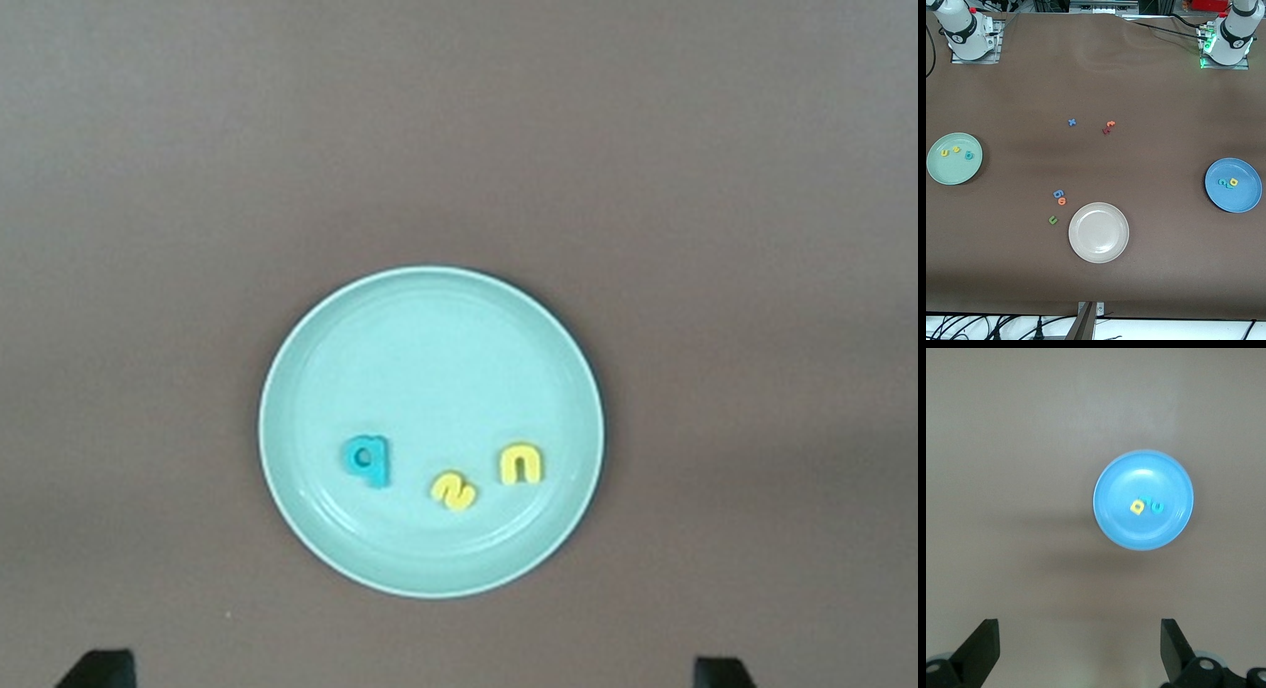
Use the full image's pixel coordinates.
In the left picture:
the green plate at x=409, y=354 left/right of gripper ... Left
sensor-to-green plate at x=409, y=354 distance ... 55.9cm
